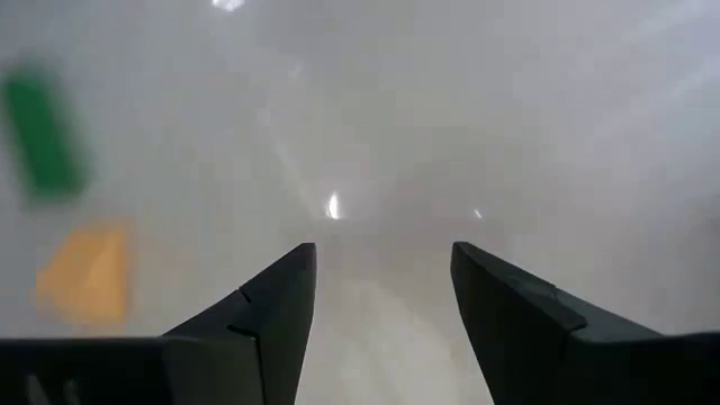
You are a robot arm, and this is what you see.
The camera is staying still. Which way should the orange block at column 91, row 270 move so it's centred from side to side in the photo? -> right
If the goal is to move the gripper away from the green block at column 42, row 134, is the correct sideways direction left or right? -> right
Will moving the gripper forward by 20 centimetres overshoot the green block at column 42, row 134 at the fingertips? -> yes
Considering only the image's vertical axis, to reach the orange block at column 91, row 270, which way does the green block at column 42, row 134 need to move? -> down
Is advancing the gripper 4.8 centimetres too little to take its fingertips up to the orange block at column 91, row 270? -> yes
